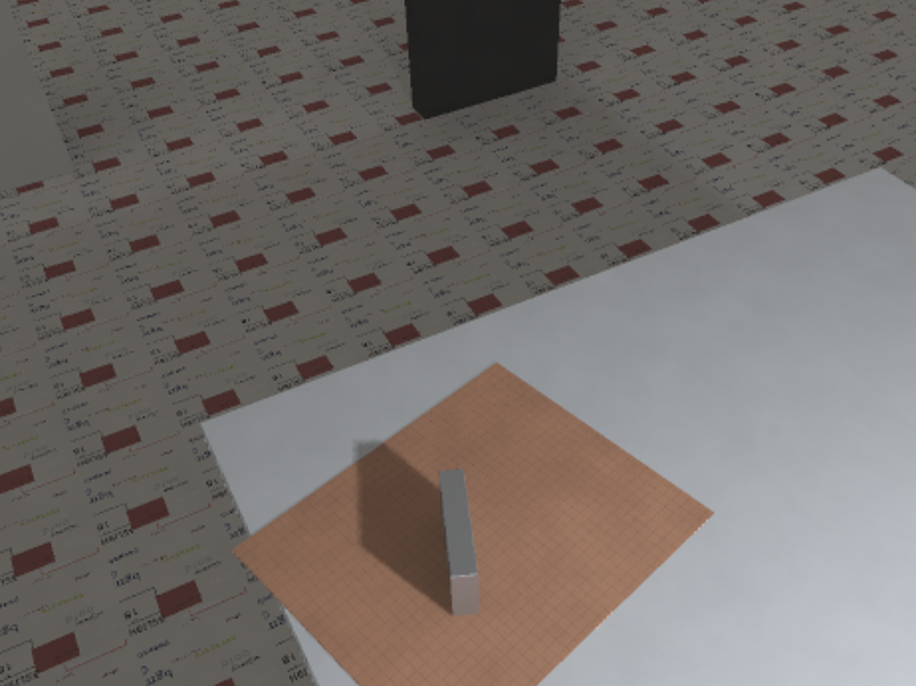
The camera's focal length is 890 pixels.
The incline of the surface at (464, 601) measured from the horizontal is 90 degrees.
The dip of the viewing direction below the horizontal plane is 43 degrees.
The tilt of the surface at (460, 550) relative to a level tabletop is 0 degrees.
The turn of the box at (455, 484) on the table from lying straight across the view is 84 degrees.
